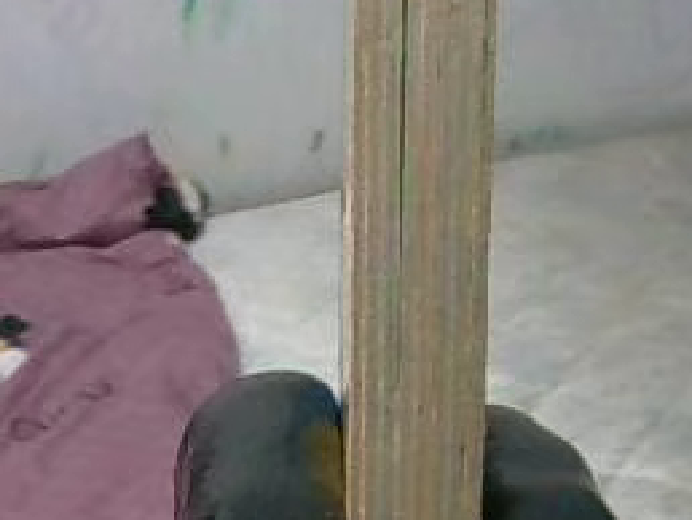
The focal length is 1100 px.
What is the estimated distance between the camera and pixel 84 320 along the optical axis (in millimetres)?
1037

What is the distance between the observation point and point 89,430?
33.22 inches

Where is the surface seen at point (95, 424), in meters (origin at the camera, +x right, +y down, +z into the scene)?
(-0.200, 0.131, 0.852)

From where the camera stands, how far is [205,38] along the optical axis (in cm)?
133.5

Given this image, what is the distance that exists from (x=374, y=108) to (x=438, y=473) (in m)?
0.03

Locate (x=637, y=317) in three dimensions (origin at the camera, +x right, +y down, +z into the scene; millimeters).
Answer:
(256, 52, 972)

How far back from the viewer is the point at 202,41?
133.6 centimetres

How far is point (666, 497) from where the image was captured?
72.1 cm

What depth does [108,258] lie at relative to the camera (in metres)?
1.16

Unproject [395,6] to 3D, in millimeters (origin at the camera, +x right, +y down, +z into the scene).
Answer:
(3, -17, 76)

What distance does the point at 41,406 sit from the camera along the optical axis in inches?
35.13

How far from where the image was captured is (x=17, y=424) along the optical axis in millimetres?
870

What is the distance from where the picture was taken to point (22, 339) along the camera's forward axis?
101.2 centimetres
